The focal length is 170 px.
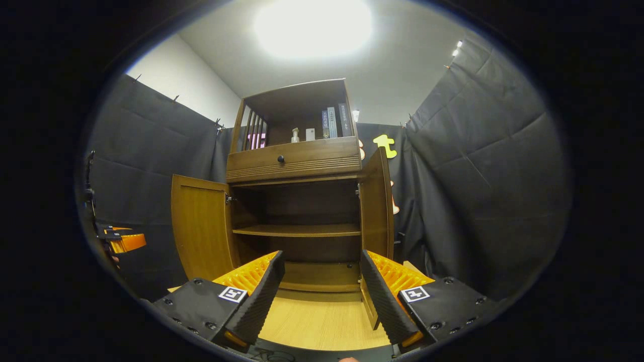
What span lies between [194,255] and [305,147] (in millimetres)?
618

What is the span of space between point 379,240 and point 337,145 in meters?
0.404

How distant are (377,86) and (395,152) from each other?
1.287 metres

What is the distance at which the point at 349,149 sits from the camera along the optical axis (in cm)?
56.4

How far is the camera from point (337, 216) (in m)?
0.895

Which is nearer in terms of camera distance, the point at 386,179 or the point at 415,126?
the point at 386,179

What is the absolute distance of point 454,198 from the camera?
2.355ft

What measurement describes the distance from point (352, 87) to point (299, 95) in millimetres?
1514

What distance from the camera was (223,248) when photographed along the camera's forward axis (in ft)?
1.709

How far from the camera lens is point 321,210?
904 millimetres

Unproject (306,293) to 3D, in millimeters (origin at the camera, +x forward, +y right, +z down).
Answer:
(561, -74, 548)

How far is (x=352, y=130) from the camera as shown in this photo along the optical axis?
0.636 meters

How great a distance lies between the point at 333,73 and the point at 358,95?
1.715ft

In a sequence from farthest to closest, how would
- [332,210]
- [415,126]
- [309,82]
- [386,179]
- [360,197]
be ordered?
[415,126]
[332,210]
[309,82]
[360,197]
[386,179]

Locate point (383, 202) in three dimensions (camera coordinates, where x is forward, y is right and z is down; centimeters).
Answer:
(28.4, 11.3, 3.9)

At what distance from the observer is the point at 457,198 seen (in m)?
0.688

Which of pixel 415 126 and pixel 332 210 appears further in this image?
pixel 415 126

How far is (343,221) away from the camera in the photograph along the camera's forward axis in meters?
0.892

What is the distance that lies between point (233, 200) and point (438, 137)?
4.125 ft

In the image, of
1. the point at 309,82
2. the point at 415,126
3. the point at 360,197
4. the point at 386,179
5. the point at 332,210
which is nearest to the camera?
the point at 386,179

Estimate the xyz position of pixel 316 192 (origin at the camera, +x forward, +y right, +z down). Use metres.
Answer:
(0.922, -0.038, 0.054)

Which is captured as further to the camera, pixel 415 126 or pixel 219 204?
pixel 415 126

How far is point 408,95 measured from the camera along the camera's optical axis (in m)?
1.736
